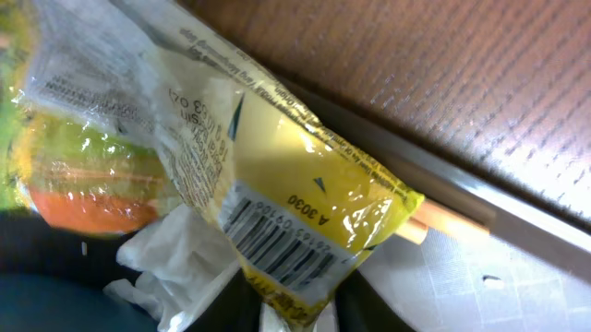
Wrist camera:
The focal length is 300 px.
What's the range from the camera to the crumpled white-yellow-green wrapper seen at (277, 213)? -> Around 0.070 metres
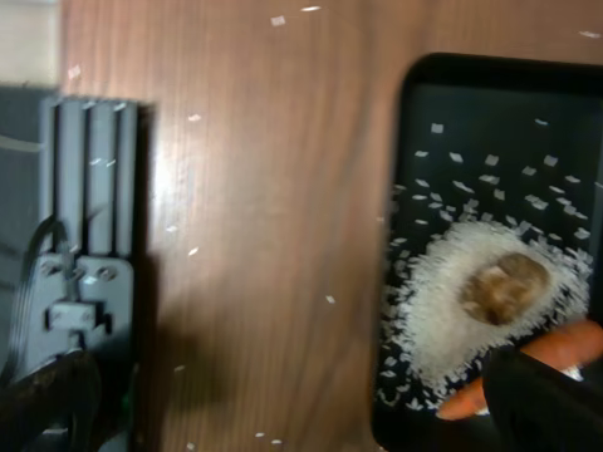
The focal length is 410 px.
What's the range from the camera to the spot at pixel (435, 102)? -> Around 0.293 metres
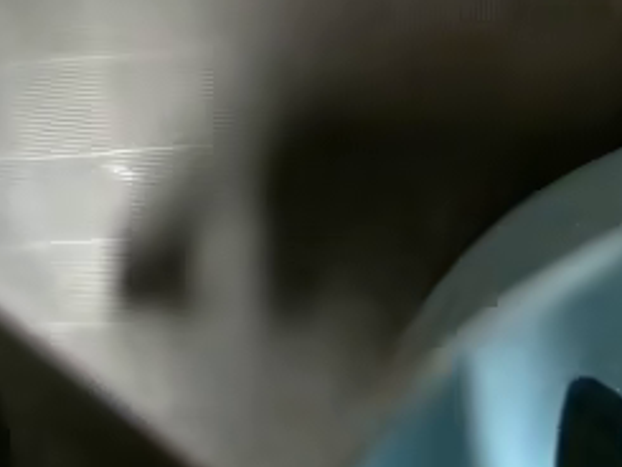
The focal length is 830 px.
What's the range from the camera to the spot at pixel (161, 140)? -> Around 0.111 metres
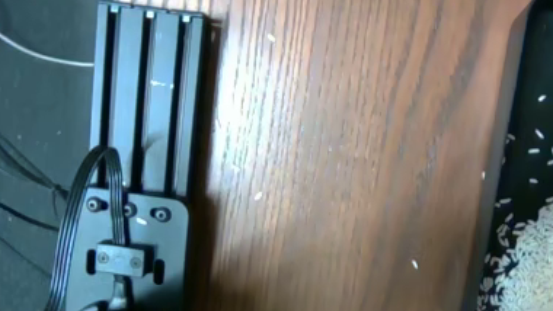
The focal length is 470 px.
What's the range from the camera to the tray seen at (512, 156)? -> Around 0.272 metres
